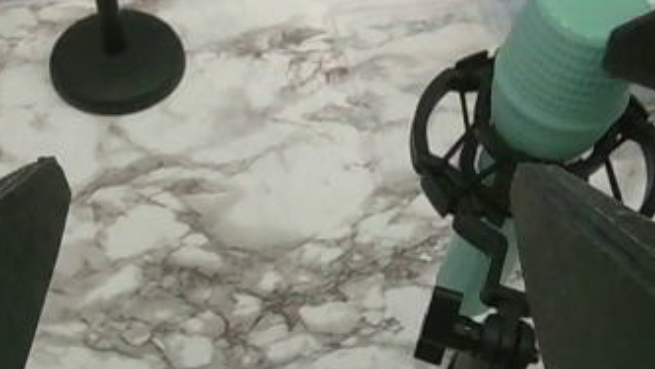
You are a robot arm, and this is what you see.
[request] Tearing strips off a print of this image starting at its bottom, which of the green microphone or the marble is torn away first?
[reply] the marble
[request] If the arm slides the green microphone to the left in the image, does that move it toward or away from the marble?
[reply] toward
[request] Considering only the green microphone and the marble, is the green microphone in the foreground or the background?
[reply] the foreground
[request] If I exchange the positions of the green microphone and the marble, which way does the marble travel in this photo, right or left?
[reply] right
[request] Suppose scene points in front of the lens get negative z values. Which object's z is the minimum of the two, the green microphone or the marble?
[reply] the marble
